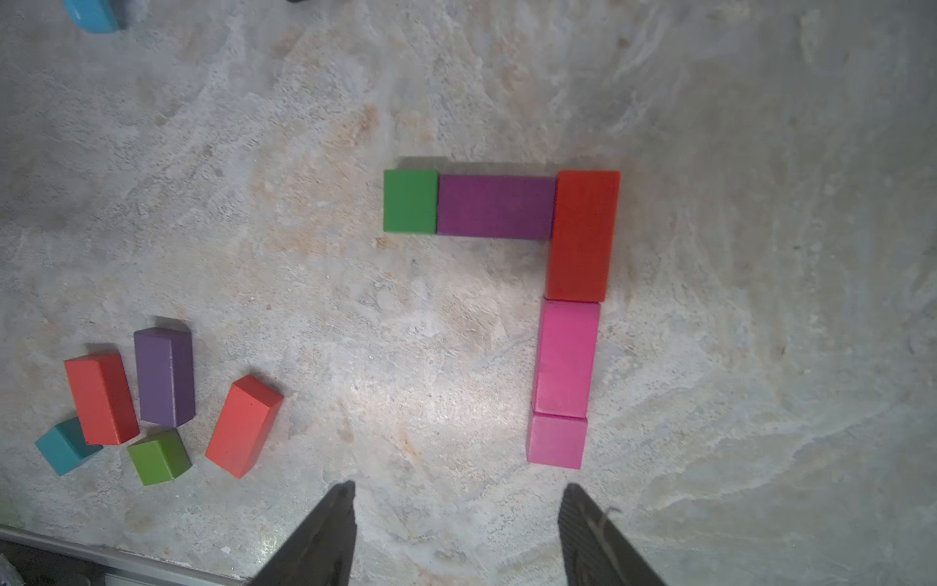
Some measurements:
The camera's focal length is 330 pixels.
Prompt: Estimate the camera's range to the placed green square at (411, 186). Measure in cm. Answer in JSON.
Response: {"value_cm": 17.5}

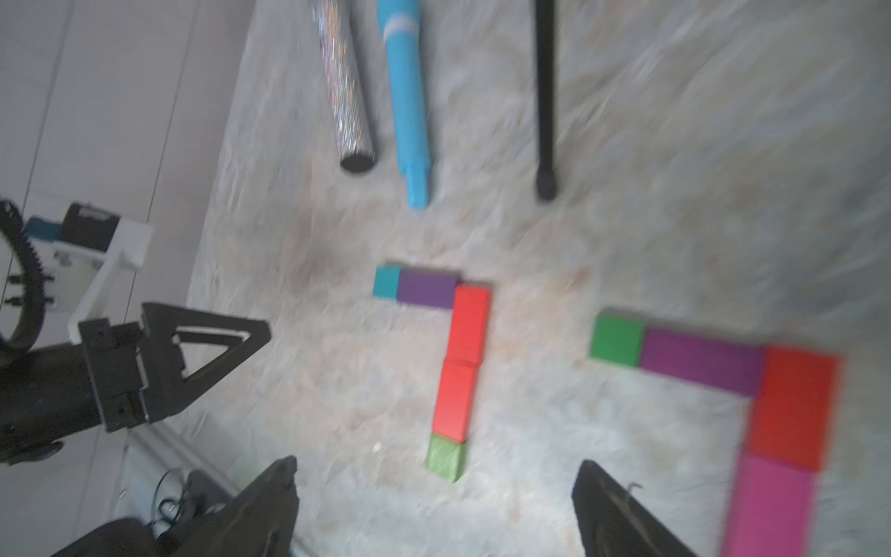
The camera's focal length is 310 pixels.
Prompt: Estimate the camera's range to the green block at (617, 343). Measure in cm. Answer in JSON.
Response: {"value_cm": 21.5}

